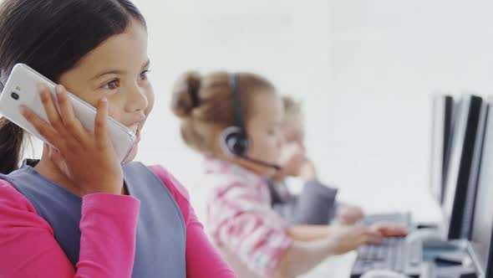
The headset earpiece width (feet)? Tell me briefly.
The width across the headset earpiece works out to 0.2 ft.
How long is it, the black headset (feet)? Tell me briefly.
A ruler laid along the black headset would read about 0.6 ft.
